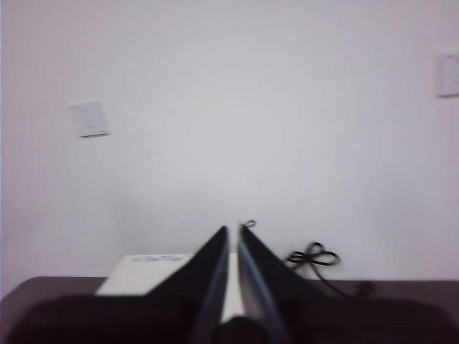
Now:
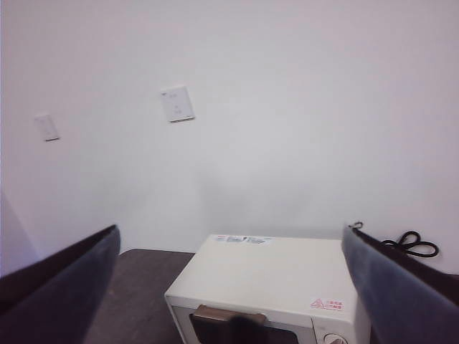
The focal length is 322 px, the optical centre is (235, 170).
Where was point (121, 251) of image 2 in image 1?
[21, 281]
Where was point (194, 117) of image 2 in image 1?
[108, 132]
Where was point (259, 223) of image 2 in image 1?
[177, 240]
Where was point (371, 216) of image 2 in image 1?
[281, 227]
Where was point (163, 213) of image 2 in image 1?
[71, 235]
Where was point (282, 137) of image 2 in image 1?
[199, 154]
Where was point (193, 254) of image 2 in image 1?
[105, 278]
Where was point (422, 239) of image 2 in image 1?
[325, 249]
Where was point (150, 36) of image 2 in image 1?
[59, 47]
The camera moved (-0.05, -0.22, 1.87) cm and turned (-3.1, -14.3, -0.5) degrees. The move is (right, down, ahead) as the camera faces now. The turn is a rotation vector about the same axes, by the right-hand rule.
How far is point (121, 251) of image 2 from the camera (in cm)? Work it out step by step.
Same point in image 1: (21, 281)
Lens distortion: small
With the camera's turn undone = (21, 281) rotated by (3.1, 14.3, 0.5) degrees = (124, 249)
Parallax in x = 124 − 121 = 3 px, too small to triangulate
Depth by eye ≈ 126.0 cm
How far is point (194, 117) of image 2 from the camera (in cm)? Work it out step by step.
Same point in image 1: (108, 132)
Lens distortion: small
With the camera's turn undone = (108, 132) rotated by (3.1, 14.3, 0.5) degrees = (194, 116)
Parallax in y = 116 − 117 = -1 px, too small to triangulate
Depth by eye ≈ 89.2 cm
